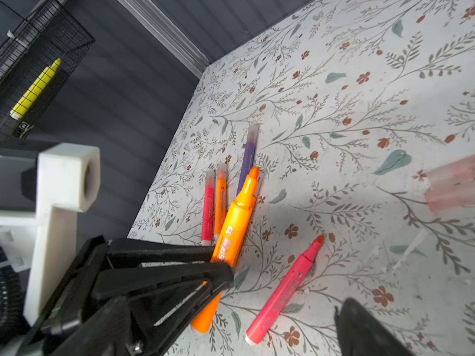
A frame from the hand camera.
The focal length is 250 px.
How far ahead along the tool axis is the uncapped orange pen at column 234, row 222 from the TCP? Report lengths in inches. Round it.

About 3 in along the axis.

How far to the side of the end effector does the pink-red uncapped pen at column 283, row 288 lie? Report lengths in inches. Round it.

From here, 2 in to the right.

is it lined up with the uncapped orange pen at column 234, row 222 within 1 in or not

yes

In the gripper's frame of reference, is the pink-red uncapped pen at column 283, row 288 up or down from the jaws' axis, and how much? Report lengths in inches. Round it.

Move 5 in down.

